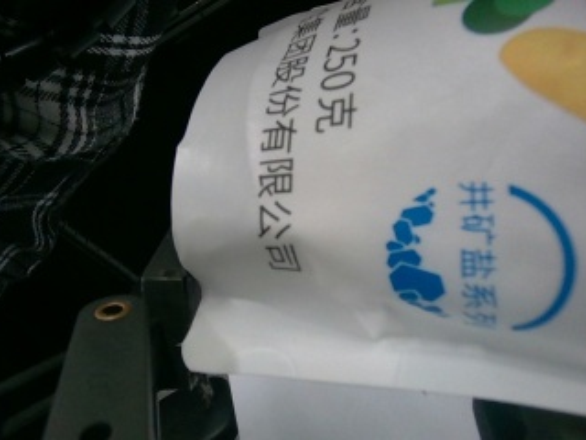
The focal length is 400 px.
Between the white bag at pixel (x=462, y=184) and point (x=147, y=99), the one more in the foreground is the white bag at pixel (x=462, y=184).
